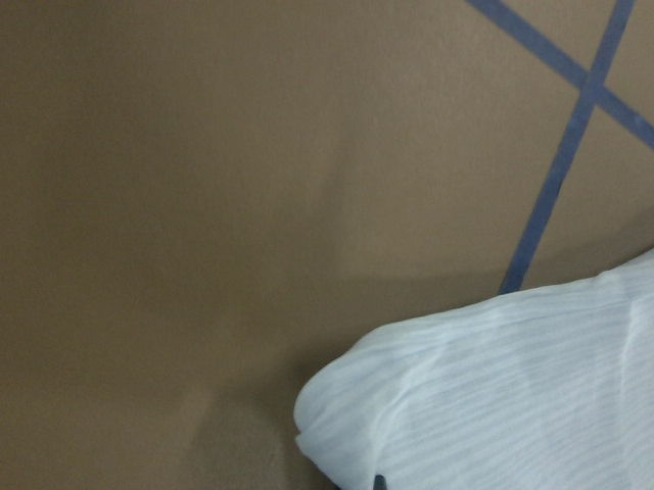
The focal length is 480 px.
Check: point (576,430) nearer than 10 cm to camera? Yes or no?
No.
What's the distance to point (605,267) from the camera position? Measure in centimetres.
21.4 cm.
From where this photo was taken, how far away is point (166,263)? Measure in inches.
6.1 in.
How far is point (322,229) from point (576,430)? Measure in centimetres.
14.8 cm.
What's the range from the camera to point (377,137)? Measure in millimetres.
175 mm.
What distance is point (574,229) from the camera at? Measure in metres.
0.207 m.
